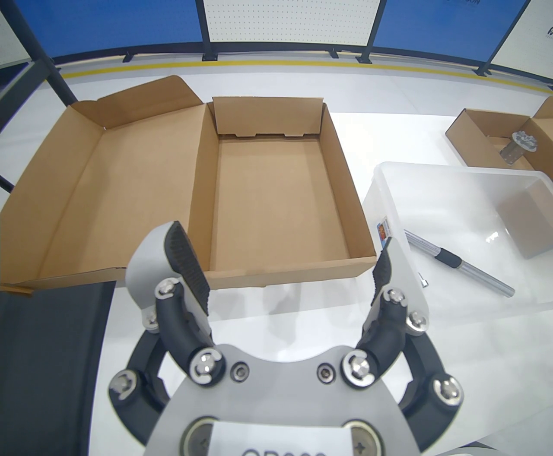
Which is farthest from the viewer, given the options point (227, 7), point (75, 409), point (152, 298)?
point (227, 7)

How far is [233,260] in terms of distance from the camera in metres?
0.283

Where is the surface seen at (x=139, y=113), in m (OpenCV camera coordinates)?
(-0.235, -0.203, 0.348)

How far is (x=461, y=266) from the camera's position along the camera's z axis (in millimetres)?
283

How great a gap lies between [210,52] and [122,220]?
1.800 metres

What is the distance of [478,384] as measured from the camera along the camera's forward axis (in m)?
0.234

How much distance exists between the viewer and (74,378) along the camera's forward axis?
214mm

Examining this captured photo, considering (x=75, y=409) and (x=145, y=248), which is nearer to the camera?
(x=145, y=248)

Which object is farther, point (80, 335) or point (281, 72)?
point (281, 72)

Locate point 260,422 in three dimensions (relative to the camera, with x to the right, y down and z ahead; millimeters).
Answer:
(-4, 52, 53)

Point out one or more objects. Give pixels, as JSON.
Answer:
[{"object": "clear plastic tub", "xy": [458, 204]}]

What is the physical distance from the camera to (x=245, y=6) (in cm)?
130.0

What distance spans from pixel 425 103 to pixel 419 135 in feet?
4.504

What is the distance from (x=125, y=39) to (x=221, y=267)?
1871 mm

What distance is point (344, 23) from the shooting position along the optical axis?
144.7 cm

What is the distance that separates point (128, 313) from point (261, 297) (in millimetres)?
168

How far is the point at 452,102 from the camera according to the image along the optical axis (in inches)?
55.25

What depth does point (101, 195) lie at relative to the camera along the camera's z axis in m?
0.278
